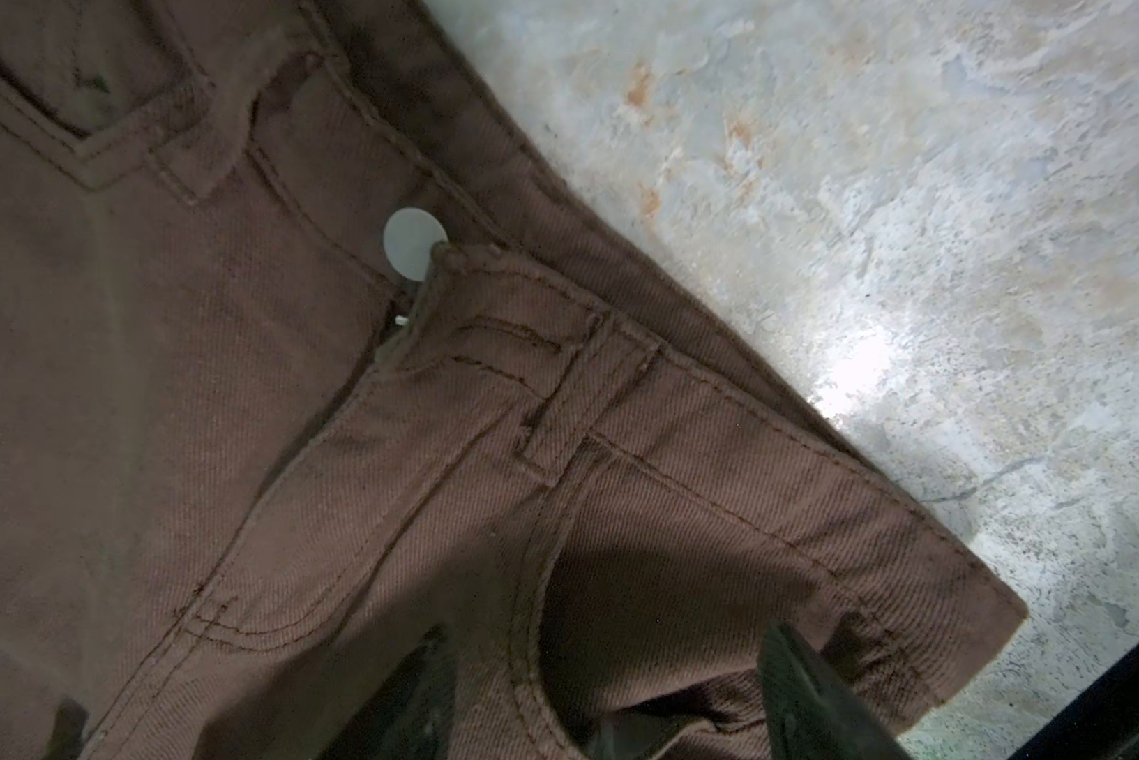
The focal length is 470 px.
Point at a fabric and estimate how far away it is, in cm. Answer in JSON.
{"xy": [236, 485], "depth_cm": 15.3}
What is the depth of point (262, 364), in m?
0.145
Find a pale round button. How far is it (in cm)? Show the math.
Pixel: (413, 229)
Edges: (394, 268), (427, 212)
Span in the image = √((427 − 394)² + (268 − 212)²) = 65 px
True span ≈ 1.8 cm
Depth = focal length × true span ÷ span in the image = 470 × 1.8 ÷ 65 = 13.0 cm
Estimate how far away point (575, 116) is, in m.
0.123
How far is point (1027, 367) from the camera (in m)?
0.126
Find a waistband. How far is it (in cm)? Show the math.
Pixel: (501, 316)
Edges: (421, 294), (992, 655)
Span in the image = √((992 − 421)² + (655 − 294)²) = 676 px
True span ≈ 19.3 cm
Depth = focal length × true span ÷ span in the image = 470 × 19.3 ÷ 676 = 13.4 cm
